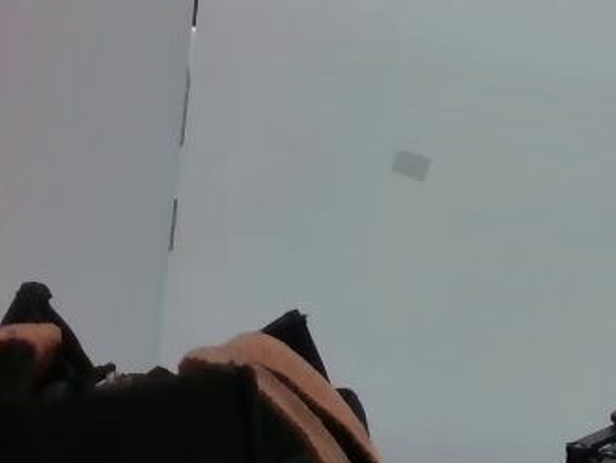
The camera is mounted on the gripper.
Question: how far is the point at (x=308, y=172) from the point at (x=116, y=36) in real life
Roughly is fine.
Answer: Around 19cm.

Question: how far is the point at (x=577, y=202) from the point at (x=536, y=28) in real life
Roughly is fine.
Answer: Around 15cm.

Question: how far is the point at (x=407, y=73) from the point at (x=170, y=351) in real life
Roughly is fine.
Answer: Around 32cm.

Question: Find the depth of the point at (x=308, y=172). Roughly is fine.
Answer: Around 97cm.

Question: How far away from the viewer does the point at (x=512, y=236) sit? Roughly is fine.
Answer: Around 92cm.

